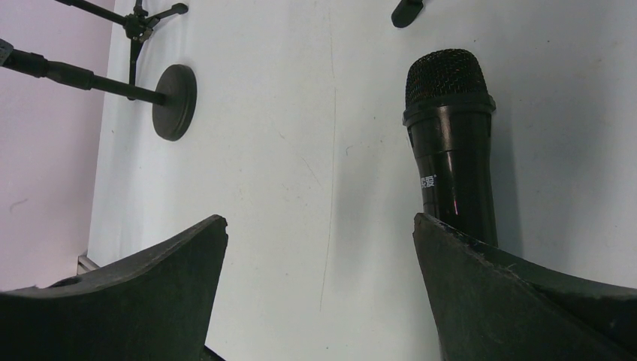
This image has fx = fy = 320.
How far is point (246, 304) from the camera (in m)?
0.335
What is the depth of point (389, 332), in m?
0.227
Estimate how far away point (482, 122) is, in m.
0.168
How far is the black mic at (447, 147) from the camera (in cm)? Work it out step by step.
Physical size ≈ 4.0 cm
Edge pixels: (413, 148), (490, 147)
Size in the image = √((490 - 413)² + (148 - 147)²) = 77 px
Distance = focal length × physical size / size in the image = 320 × 4.0 / 77 = 16.6 cm
